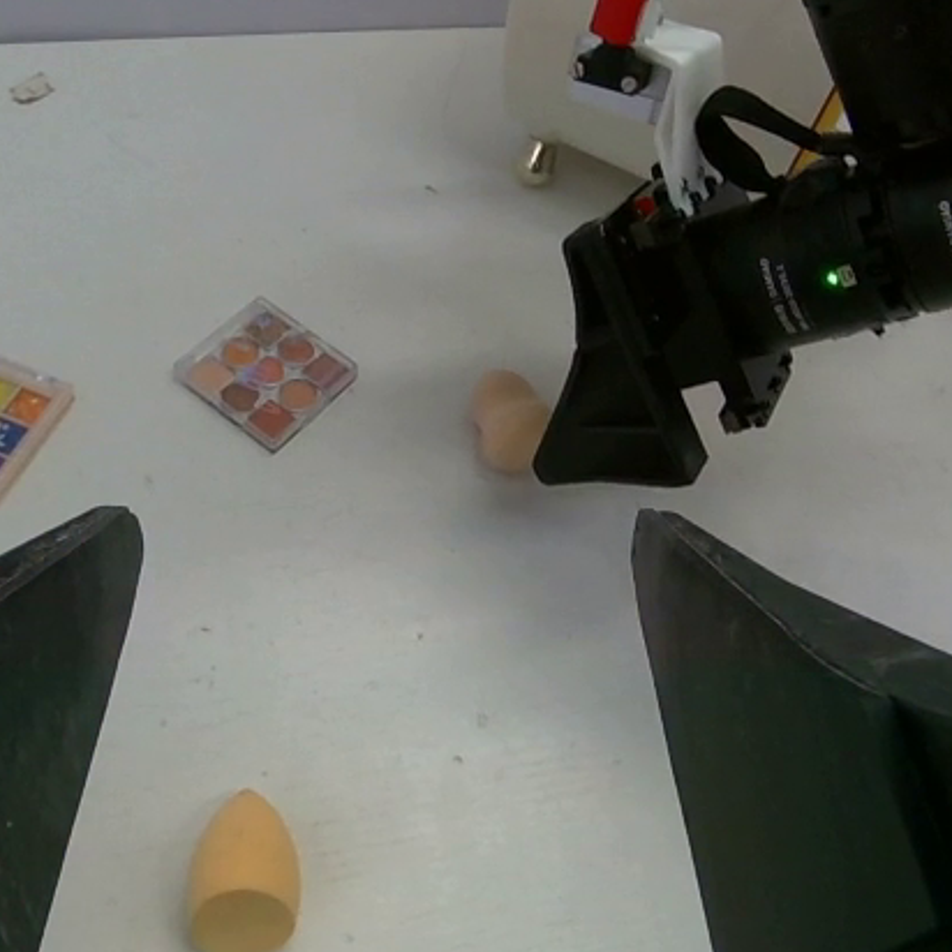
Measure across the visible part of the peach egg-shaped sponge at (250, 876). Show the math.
Real span ≈ 3.8 cm
Edge pixels: (190, 876), (299, 876)
Apparent span = 299 - 190 = 109 px
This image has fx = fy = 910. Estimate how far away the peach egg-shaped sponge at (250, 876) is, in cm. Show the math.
Depth = focal length · real span / apparent span = 910 · 3.8 / 109 = 31.7 cm
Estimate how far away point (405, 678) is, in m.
0.396
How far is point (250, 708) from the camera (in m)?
0.381
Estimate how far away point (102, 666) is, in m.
0.135
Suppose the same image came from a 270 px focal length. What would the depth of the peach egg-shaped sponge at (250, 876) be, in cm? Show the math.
Depth = focal length · real span / apparent span = 270 · 3.8 / 109 = 9.4 cm
